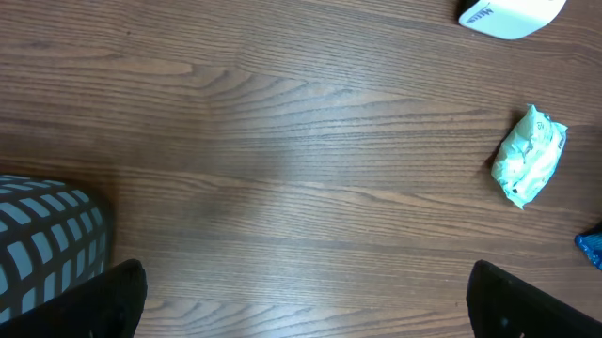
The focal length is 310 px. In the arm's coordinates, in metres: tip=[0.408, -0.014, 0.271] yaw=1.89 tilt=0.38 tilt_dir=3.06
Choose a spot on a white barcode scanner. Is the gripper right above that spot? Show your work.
White barcode scanner: pixel (506, 19)
Where the gripper would land: (266, 173)
Gap right in the image ≈ 0.268 m
Gap up in the image ≈ 0.180 m
Image right, in the arm's axes = (cos(yaw), sin(yaw)) = (cos(1.89), sin(1.89)) = (-0.314, 0.949)
Image up, in the arm's axes = (-sin(yaw), cos(yaw)) = (-0.949, -0.314)
Move = gap right * image right + gap up * image up = 0.268 * (-0.314, 0.949) + 0.180 * (-0.949, -0.314) = (-0.255, 0.198) m
Target = tip + move = (0.408, -0.014) + (-0.255, 0.198) = (0.153, 0.184) m
Length of the move = sqrt((-0.255)^2 + 0.198^2) = 0.323 m
Lined up (within 0.02 m)? 0.323 >= 0.02, so no
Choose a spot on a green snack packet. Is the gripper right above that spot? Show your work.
Green snack packet: pixel (531, 148)
Where the gripper would land: (266, 173)
Gap right in the image ≈ 0.325 m
Gap up in the image ≈ 0.034 m
Image right, in the arm's axes = (cos(yaw), sin(yaw)) = (cos(1.89), sin(1.89)) = (-0.314, 0.949)
Image up, in the arm's axes = (-sin(yaw), cos(yaw)) = (-0.949, -0.314)
Move = gap right * image right + gap up * image up = 0.325 * (-0.314, 0.949) + 0.034 * (-0.949, -0.314) = (-0.134, 0.298) m
Target = tip + move = (0.408, -0.014) + (-0.134, 0.298) = (0.274, 0.284) m
Length of the move = sqrt((-0.134)^2 + 0.298^2) = 0.327 m
Lined up (within 0.02 m)? 0.327 >= 0.02, so no
